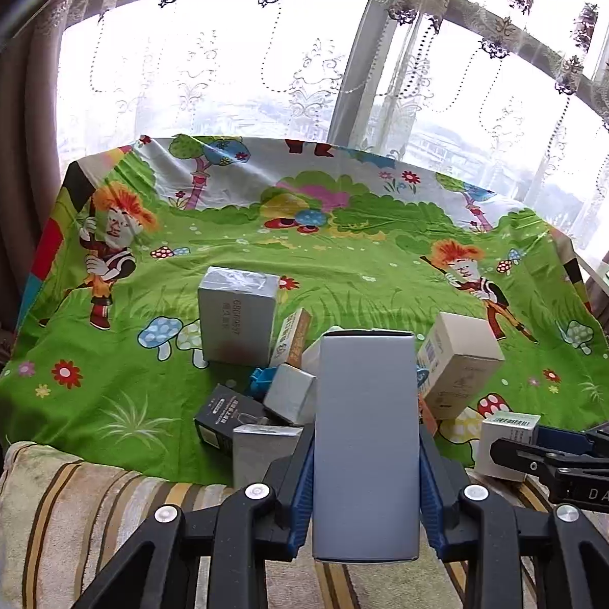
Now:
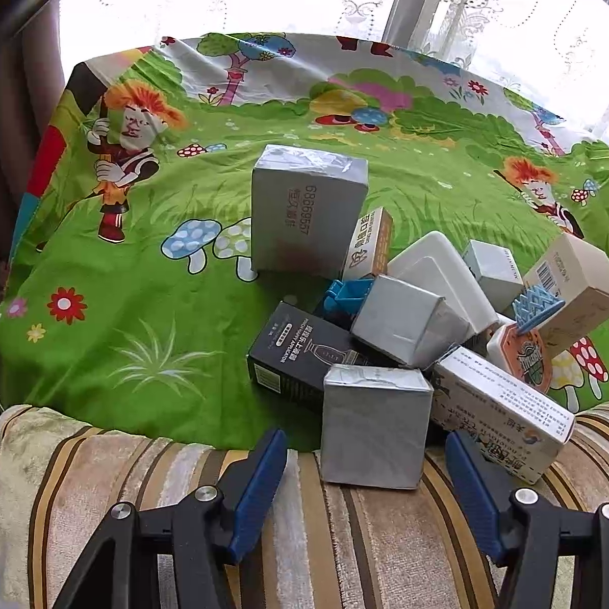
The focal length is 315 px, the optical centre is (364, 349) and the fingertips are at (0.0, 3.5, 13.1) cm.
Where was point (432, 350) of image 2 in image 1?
[312, 414]
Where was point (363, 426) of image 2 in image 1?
[257, 459]
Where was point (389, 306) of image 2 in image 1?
[285, 385]
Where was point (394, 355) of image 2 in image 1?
[287, 418]
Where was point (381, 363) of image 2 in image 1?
[279, 424]
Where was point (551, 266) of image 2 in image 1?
[433, 341]
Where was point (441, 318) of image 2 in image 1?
[316, 392]
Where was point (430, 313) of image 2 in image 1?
[307, 388]
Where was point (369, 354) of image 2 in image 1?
[273, 418]
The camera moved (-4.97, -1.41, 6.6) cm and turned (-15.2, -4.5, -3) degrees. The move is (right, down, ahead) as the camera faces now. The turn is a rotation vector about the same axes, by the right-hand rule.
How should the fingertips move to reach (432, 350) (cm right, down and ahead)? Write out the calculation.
In image 1: (312, 414)
Lens distortion: small
With the camera's turn undone = (312, 414) rotated by (15.2, 4.5, 3) degrees = (337, 327)
Disparity in x = 337 - 432 = -95 px
Pixels from centre = 337 - 364 = -27 px
Depth = (focal length * move right - pixels from centre * move ahead) / disparity = (315 * (-4.97) - (-27) * 6.6) / (-95) = (-1565.55 - (-178.2)) / (-95) = -1387.35 / (-95) = 14.6 cm
Right of the camera = (x - centre x) * depth / focal length = (432 - 364) * 14.6 / 315 = 3.2 cm
Down from the camera = (y - centre y) * depth / focal length = (350 - 349) * 14.6 / 315 = 0.0 cm
From the fingertips = (right, down, depth) - fingertips = (3.2, 0.0, 14.6) - (0.0, 3.5, 13.1) = (3.2, -3.5, 1.5) cm
Between the fingers? no
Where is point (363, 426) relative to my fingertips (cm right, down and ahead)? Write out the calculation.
In image 1: (257, 459)
Lens distortion: too large to triangulate
Estimated depth ~ 11.8 cm
Right of the camera = (x - centre x) * depth / focal length = (363 - 364) * 11.8 / 315 = 0.0 cm
Down from the camera = (y - centre y) * depth / focal length = (426 - 349) * 11.8 / 315 = 2.9 cm
From the fingertips = (right, down, depth) - fingertips = (0.0, 2.9, 11.8) - (0.0, 3.5, 13.1) = (0.0, -0.6, -1.3) cm
Between the fingers? yes
